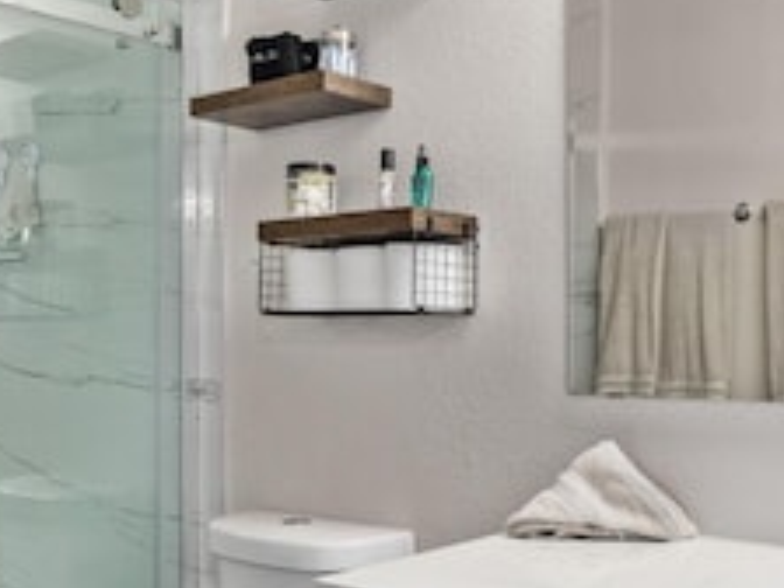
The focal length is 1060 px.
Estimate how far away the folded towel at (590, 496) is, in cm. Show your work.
Edges: (505, 525), (698, 531)
Physical size ≈ 29.2 cm
Size in pixels = √((698 − 505)² + (531 − 525)²) = 193 px
Distance from the camera = focal length × physical size ÷ size in pixels = 1060 × 29.2 ÷ 193 = 160.4 cm
